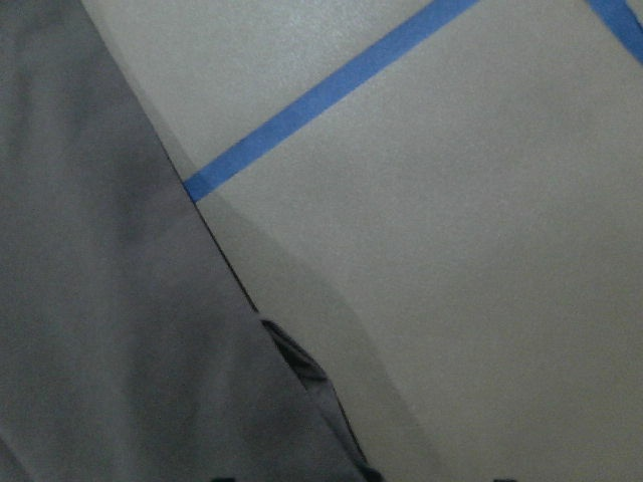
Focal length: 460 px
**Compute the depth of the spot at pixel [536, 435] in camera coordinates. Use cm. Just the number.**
15.0

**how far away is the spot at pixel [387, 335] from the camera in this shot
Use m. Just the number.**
0.163

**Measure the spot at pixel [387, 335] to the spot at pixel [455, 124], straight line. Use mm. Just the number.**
79

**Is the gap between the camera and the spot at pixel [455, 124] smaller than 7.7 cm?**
No.

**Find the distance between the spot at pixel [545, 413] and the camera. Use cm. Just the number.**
15.0

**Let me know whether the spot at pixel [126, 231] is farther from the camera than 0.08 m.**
Yes.

